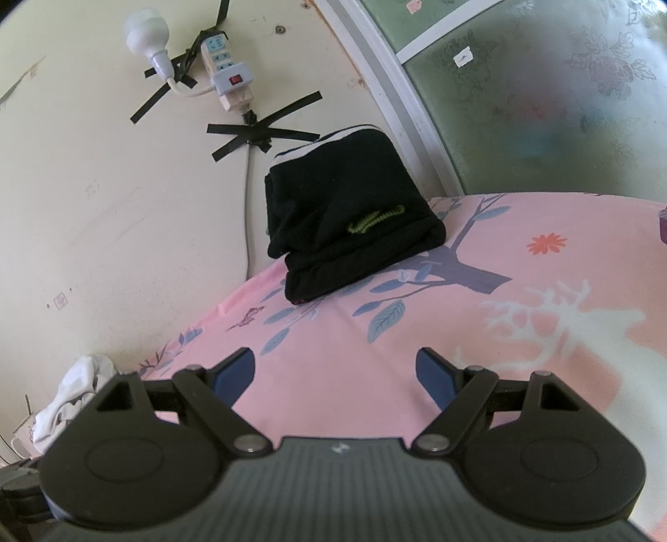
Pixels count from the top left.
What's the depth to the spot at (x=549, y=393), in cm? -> The camera is 6.9 cm from the spot at (x=549, y=393).
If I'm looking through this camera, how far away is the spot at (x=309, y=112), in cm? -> Looks like 53.5 cm.
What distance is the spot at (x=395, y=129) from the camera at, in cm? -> About 58.0 cm from the camera.
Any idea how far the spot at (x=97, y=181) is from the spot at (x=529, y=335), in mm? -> Just about 648 mm.
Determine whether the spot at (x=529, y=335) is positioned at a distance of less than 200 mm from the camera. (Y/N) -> Y
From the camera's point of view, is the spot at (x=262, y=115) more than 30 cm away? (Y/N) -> Y
